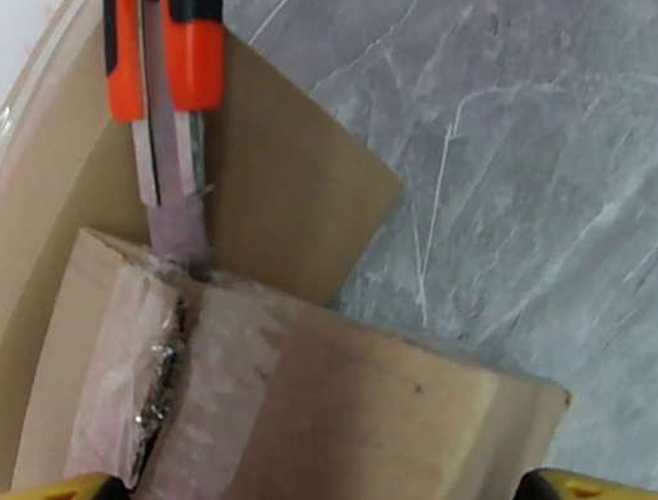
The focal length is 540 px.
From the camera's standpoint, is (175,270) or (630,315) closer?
(175,270)

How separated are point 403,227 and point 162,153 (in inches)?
7.24

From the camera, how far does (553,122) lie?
253 mm

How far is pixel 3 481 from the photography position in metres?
0.187

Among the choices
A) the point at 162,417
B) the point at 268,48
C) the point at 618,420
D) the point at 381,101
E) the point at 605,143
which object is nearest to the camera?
the point at 162,417

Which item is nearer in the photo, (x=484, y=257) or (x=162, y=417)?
(x=162, y=417)

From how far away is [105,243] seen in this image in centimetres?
14.4

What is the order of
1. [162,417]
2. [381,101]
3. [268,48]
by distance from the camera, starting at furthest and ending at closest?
[268,48]
[381,101]
[162,417]

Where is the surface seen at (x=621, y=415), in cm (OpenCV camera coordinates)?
(13.1, 7.5, 20.2)

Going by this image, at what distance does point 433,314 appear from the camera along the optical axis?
0.263 metres

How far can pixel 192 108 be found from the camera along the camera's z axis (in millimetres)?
110

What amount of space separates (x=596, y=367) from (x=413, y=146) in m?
0.155

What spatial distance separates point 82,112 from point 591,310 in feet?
0.744

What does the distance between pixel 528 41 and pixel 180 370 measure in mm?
259

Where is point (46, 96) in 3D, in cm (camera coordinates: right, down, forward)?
(-11.1, -5.9, 18.0)

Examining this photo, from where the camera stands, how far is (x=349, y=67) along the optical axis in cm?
33.1

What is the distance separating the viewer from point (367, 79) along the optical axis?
322 millimetres

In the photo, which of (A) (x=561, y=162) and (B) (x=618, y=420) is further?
(A) (x=561, y=162)

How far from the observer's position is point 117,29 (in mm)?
111

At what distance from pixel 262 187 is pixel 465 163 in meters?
0.113

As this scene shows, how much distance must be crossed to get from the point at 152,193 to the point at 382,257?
0.180m

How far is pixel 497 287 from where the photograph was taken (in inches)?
9.82

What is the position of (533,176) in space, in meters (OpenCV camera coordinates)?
(0.103, -0.037, 0.253)
